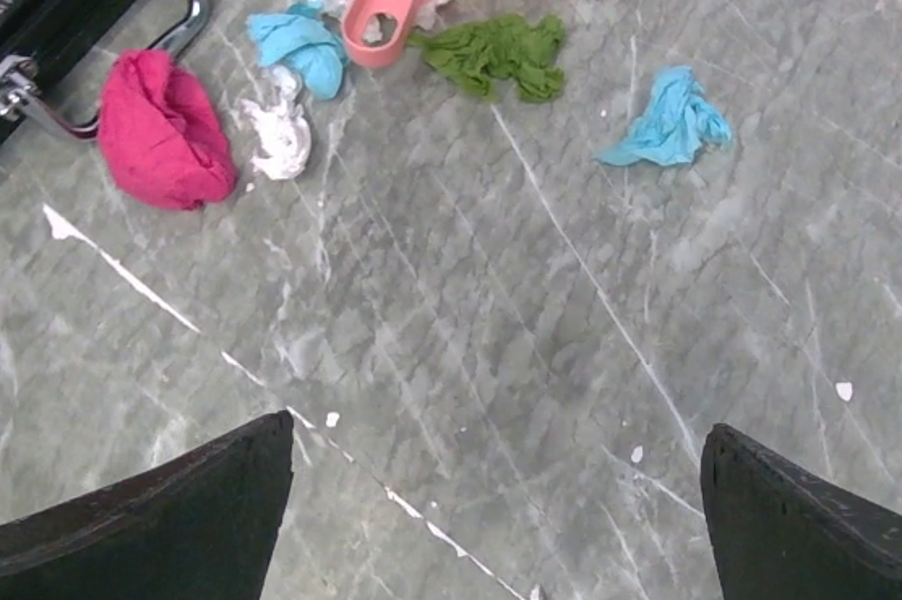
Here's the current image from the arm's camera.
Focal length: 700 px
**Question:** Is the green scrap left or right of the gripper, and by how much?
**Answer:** 1.4 cm to the left

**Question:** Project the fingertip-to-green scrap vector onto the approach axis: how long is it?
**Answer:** 25.1 cm

